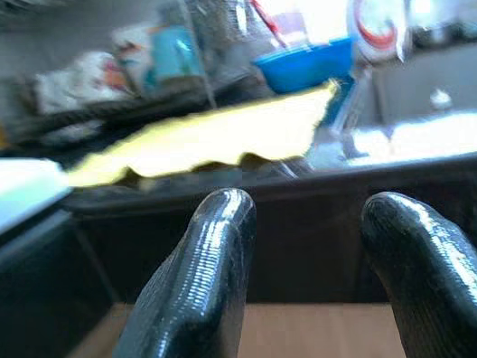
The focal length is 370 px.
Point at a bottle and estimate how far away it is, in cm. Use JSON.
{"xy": [377, 9], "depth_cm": 60.1}
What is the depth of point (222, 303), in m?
0.060
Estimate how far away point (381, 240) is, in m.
0.089
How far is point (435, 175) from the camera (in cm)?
20.9
